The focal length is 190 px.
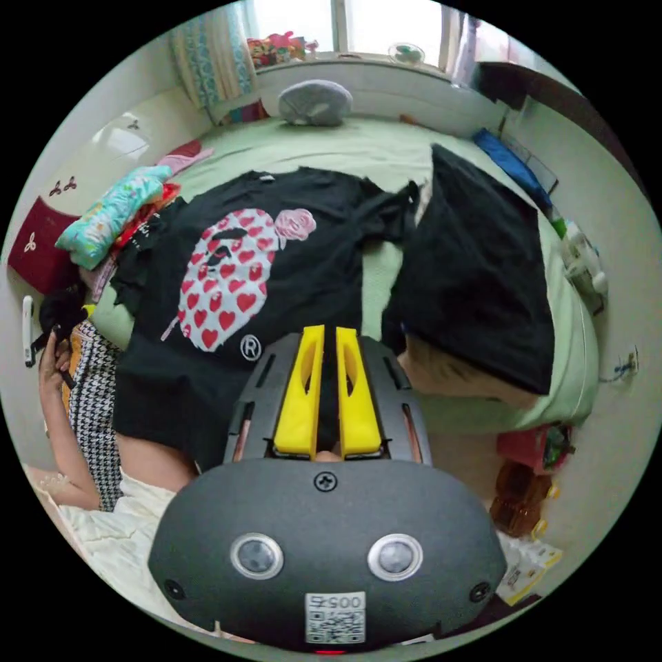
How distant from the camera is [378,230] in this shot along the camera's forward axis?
0.37 m

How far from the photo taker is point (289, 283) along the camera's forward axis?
36.2 centimetres

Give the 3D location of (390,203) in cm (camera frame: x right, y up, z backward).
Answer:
(13.9, 31.3, -39.1)

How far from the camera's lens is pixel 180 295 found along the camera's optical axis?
370 millimetres

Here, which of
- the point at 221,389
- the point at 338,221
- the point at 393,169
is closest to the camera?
the point at 221,389

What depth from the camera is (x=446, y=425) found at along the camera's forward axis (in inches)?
10.89

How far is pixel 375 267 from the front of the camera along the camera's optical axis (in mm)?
360

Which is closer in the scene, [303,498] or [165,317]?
[303,498]

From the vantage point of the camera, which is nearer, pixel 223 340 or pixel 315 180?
pixel 223 340

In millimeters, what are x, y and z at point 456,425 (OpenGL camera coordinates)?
(217, -162, -276)

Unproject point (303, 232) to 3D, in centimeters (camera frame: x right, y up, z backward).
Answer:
(-6.6, 22.7, -39.6)

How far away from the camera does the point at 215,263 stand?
0.38 metres

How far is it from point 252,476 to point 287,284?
35.2 centimetres

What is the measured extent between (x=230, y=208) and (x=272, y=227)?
0.581ft

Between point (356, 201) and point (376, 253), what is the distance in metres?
0.17

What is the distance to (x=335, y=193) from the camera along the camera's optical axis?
425 millimetres

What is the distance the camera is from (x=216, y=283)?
1.213 feet

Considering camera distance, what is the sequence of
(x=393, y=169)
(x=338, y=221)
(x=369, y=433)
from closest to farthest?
(x=369, y=433)
(x=338, y=221)
(x=393, y=169)

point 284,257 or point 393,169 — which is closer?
point 284,257

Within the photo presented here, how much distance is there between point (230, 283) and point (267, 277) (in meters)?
0.09

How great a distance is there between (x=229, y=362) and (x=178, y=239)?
405 millimetres

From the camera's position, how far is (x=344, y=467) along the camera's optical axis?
0.155 ft

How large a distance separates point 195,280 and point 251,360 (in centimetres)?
25.6
